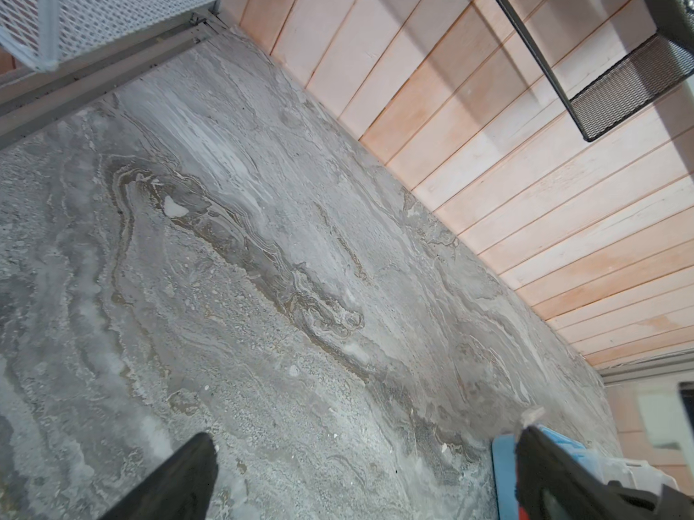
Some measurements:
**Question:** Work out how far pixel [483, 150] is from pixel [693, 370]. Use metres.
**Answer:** about 0.753 metres

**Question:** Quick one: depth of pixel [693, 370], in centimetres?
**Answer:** about 68.7 centimetres

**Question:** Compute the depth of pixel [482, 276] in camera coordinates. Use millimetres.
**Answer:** about 607 millimetres

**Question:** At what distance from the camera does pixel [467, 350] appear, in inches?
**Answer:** about 18.8 inches

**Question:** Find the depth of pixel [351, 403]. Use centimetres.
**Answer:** about 32.0 centimetres

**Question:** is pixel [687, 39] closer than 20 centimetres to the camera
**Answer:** no

